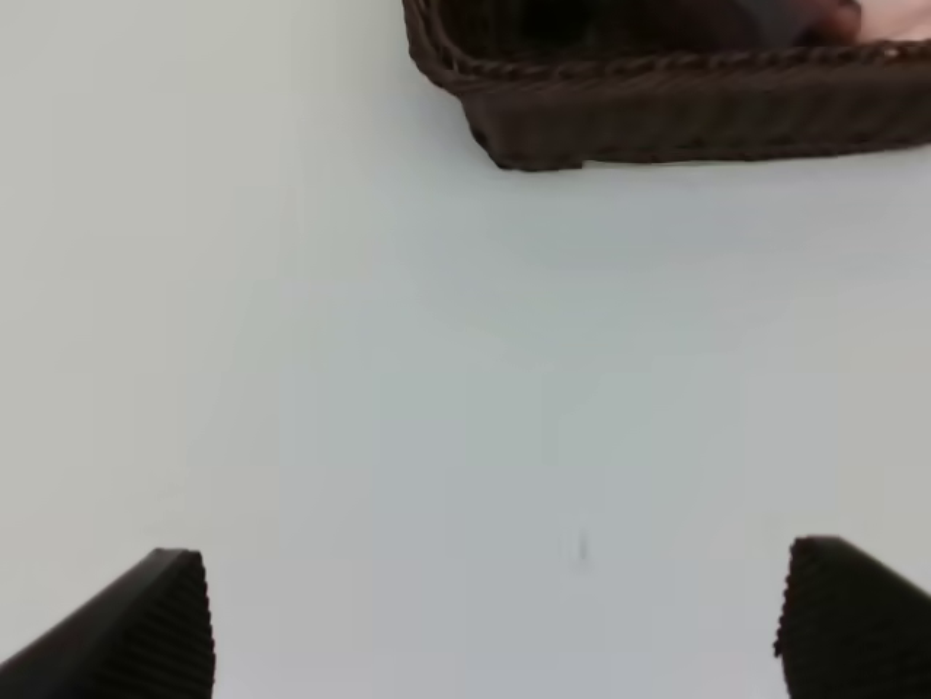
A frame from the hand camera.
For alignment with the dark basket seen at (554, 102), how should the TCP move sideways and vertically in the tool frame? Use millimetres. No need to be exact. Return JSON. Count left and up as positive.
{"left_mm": -29, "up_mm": 31}
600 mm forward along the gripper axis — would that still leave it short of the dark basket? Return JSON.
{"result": false}
